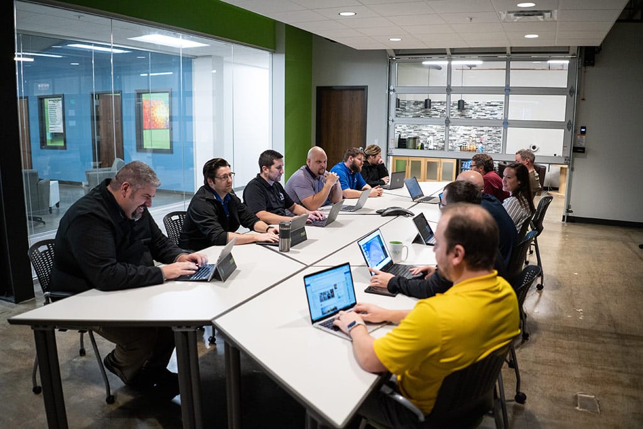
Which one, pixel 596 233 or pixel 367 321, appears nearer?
pixel 367 321

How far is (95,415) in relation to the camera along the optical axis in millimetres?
2850

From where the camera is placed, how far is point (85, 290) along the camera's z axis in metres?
2.77

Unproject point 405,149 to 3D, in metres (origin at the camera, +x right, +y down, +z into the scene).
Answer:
(1.51, -1.16, 9.44)

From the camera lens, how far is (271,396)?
3076 mm

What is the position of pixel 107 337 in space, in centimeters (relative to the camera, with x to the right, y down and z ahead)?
(-115, 66, 284)

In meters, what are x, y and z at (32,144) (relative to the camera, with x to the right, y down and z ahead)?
(-2.57, -0.62, 4.69)

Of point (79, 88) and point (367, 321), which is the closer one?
point (367, 321)

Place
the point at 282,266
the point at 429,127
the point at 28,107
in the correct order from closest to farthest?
the point at 282,266 < the point at 28,107 < the point at 429,127

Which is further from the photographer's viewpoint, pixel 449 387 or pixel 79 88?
pixel 79 88

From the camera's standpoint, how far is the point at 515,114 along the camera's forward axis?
8.76 m

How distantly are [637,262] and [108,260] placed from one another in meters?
5.92

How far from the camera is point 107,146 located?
5.45 metres

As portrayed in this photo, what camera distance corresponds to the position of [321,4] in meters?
5.23

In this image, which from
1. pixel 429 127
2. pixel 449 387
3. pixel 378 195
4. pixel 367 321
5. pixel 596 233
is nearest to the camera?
pixel 449 387

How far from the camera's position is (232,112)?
7477mm

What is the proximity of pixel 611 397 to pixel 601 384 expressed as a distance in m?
0.15

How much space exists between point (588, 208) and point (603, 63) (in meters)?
2.22

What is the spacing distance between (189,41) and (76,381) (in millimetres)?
4525

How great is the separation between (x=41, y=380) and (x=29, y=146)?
296 cm

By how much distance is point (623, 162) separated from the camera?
809 centimetres

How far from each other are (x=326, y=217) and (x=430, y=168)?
17.5 ft

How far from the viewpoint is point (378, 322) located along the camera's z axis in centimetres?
226
